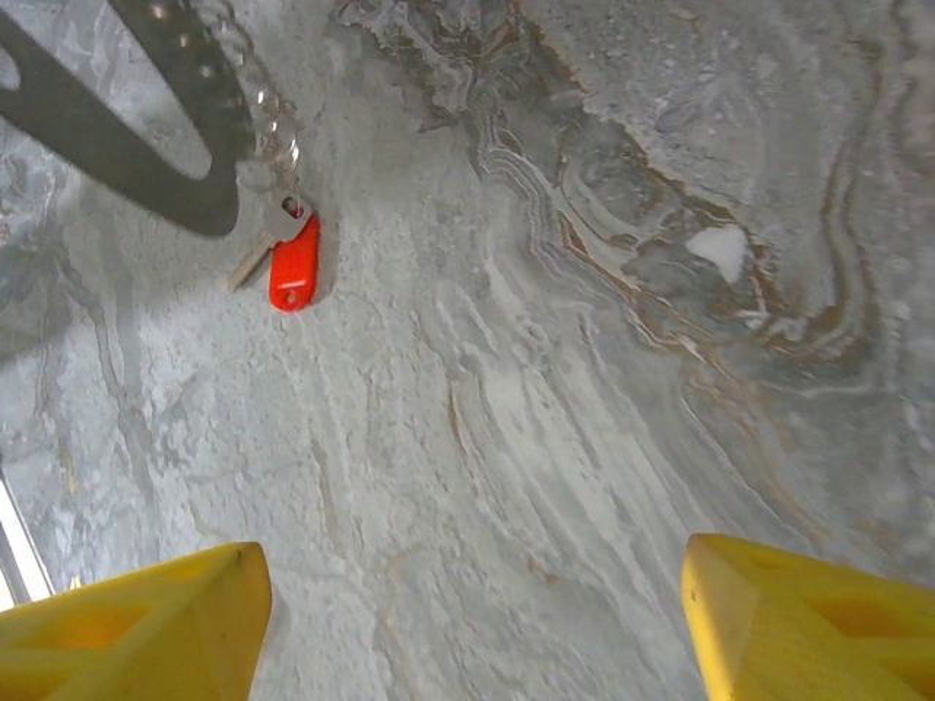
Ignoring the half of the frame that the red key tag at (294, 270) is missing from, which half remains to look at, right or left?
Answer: left
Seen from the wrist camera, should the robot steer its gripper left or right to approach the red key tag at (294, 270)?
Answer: left
